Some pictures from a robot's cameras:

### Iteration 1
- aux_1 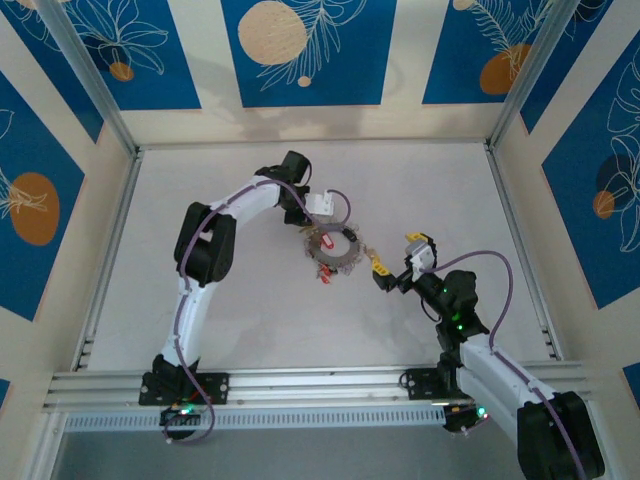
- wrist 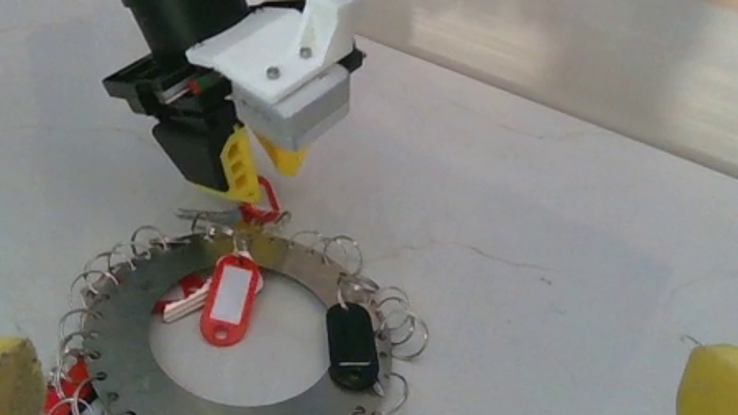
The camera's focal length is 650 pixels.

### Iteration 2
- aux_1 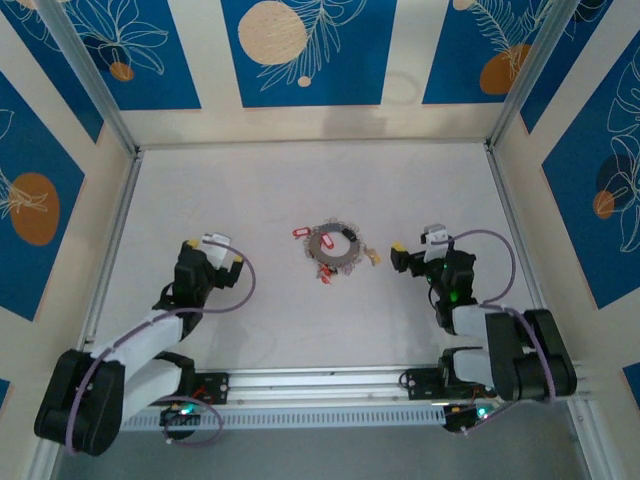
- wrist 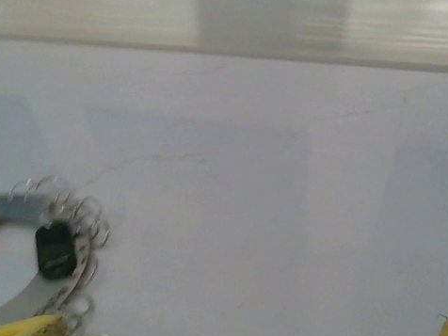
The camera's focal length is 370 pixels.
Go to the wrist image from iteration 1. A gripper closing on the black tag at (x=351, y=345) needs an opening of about 2.2 centimeters.
